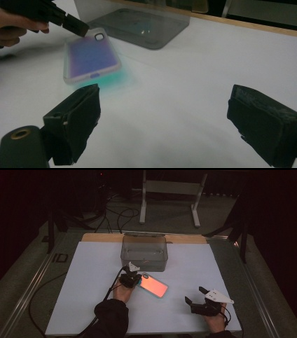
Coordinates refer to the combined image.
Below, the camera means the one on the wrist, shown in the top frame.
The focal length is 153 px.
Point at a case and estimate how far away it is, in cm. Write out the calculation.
Position in the image: (91, 56)
Edges: (63, 65), (113, 46)
Size in the image = sqrt((113 - 63)^2 + (65 - 46)^2) = 53 px
Real size: about 7.9 cm
Depth = focal length * real size / size in the image = 153 * 7.9 / 53 = 22.8 cm
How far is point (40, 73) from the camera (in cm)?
24.1
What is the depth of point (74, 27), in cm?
26.6
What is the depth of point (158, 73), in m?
0.237
